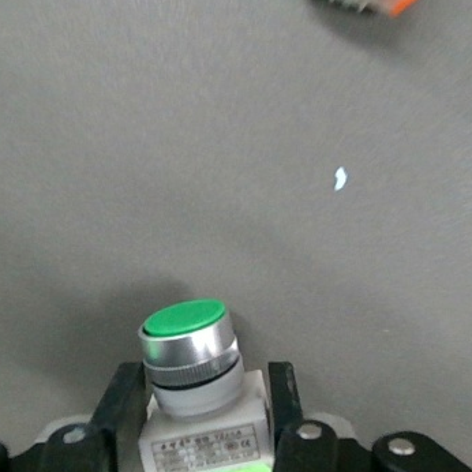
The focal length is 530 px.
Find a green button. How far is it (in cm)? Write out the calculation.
Pixel: (186, 318)
Opposite edges: (145, 331), (223, 305)
Span in the image = √((223 − 145)² + (331 − 305)²) = 82 px
True span ≈ 2.4 cm
Depth = focal length × true span ÷ span in the image = 530 × 2.4 ÷ 82 = 15.5 cm
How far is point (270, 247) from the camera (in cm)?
17.6
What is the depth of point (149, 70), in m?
0.167
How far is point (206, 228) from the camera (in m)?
0.175
